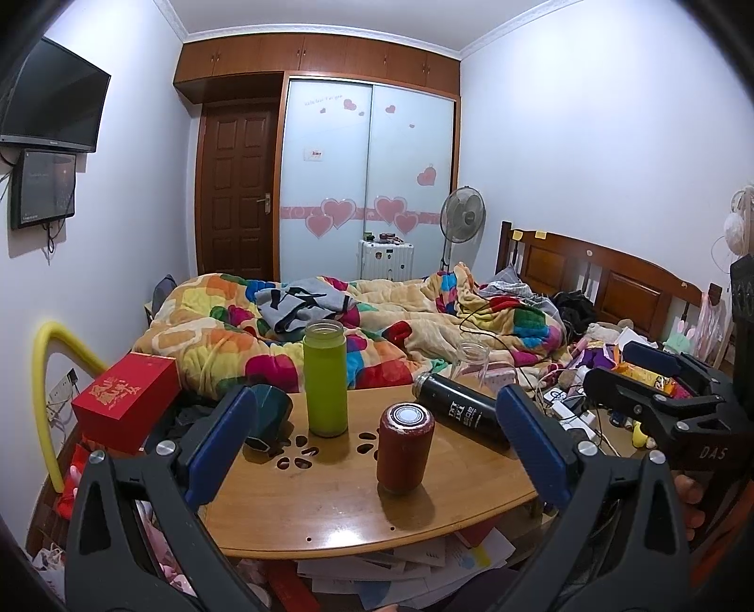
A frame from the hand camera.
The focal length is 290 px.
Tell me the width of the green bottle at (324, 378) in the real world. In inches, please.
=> ~2.5 in
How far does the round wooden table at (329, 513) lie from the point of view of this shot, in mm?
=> ~290 mm
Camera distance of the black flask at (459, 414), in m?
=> ~0.450 m
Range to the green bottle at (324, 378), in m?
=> ~0.399 m
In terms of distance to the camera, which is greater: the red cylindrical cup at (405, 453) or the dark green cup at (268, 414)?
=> the dark green cup
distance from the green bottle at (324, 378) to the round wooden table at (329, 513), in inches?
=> ~7.5 in
